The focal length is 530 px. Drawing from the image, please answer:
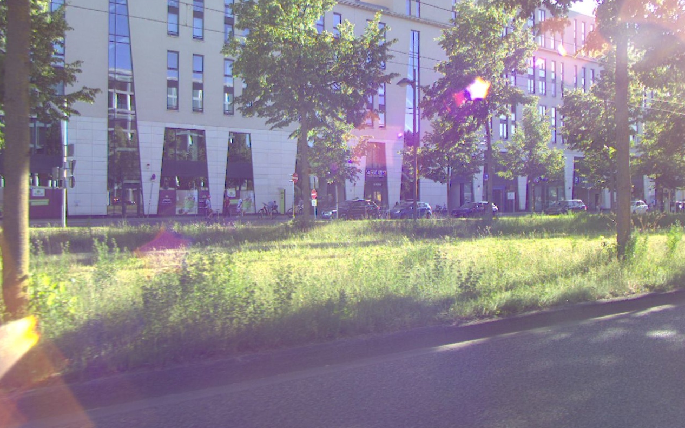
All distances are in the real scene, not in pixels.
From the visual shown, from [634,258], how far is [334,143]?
2516 centimetres

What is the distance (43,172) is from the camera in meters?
35.9

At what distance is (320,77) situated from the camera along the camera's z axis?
63.7 feet

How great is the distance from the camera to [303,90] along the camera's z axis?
65.3 ft

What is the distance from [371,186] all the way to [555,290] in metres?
46.7

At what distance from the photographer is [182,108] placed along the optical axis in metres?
41.5

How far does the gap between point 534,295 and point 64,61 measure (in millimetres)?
14185

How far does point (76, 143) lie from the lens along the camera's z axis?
36.8 m

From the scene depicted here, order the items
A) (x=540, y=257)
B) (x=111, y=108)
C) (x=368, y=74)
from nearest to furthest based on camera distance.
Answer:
(x=540, y=257) → (x=368, y=74) → (x=111, y=108)

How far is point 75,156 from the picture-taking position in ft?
121

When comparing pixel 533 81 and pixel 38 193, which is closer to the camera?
pixel 38 193

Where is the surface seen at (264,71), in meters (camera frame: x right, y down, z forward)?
(-3.16, -5.51, 20.92)

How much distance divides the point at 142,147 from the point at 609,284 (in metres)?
37.7

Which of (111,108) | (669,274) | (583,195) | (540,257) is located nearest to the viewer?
(669,274)

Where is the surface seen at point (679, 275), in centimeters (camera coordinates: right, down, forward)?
(523, 90, 888)

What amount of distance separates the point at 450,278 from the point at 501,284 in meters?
0.64

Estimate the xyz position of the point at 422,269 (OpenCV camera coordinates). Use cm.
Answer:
(120, 81, 838)

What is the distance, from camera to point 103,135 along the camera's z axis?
38.0 meters

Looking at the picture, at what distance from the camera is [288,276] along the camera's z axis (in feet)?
22.9

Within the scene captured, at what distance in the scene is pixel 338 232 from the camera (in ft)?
56.5

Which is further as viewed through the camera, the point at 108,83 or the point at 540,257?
the point at 108,83

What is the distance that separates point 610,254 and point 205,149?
122 feet

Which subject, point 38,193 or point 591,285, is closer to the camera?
point 591,285
